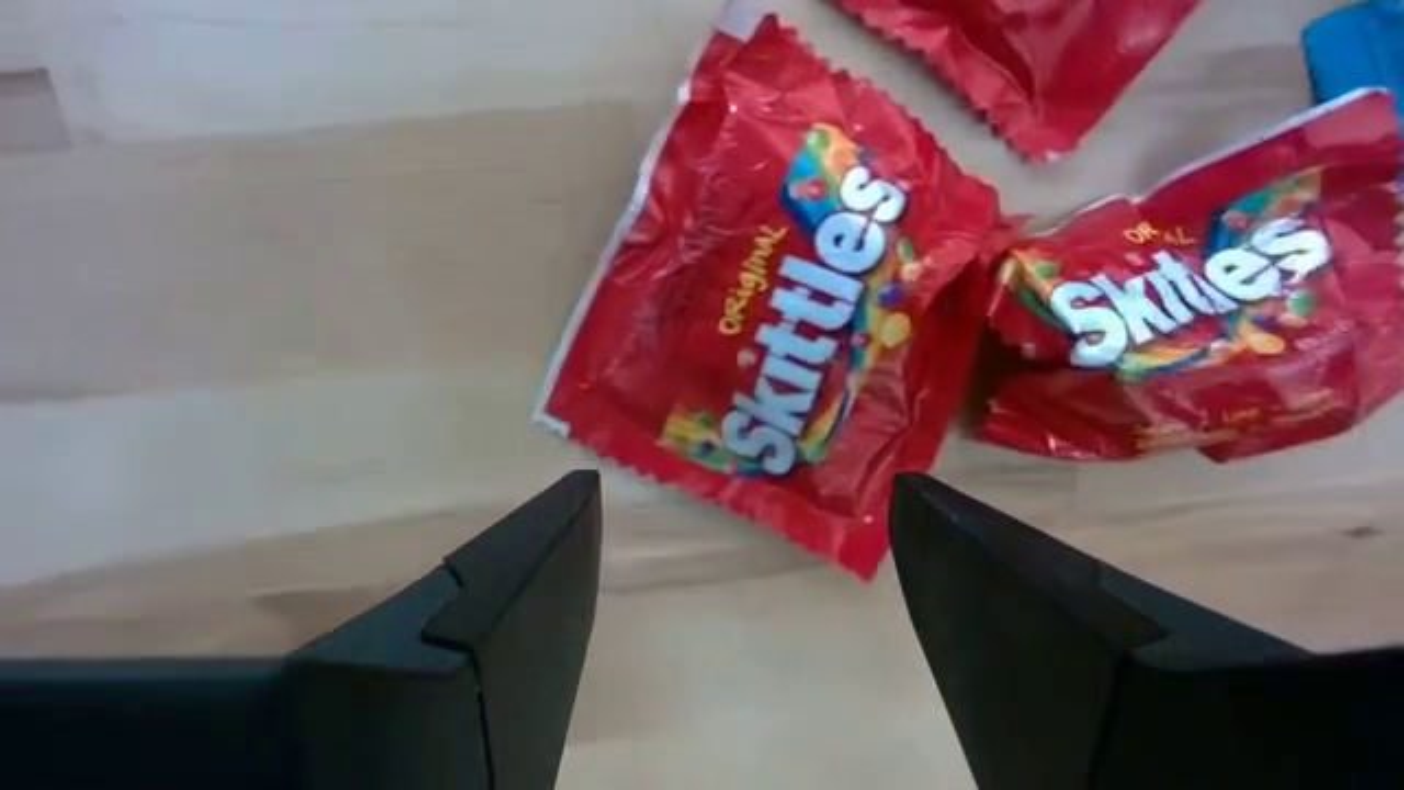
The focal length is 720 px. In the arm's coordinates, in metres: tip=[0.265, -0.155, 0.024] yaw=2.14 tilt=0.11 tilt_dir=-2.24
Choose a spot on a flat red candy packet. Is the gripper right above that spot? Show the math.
Flat red candy packet: pixel (768, 330)
Spot straight below the gripper: (760, 456)
Gap right in the image ≈ 0.000 m
Gap up in the image ≈ 0.025 m
Image right, in the arm's axes = (cos(yaw), sin(yaw)) = (cos(2.14), sin(2.14)) = (-0.539, 0.842)
Image up, in the arm's axes = (-sin(yaw), cos(yaw)) = (-0.842, -0.539)
Move = gap right * image right + gap up * image up = 0.000 * (-0.539, 0.842) + 0.025 * (-0.842, -0.539) = (-0.021, -0.013) m
New position = tip + move = (0.265, -0.155) + (-0.021, -0.013) = (0.244, -0.168) m
Length of the move = sqrt((-0.021)^2 + (-0.013)^2) = 0.025 m
Lined up (within 0.02 m)? 0.025 >= 0.02, so no
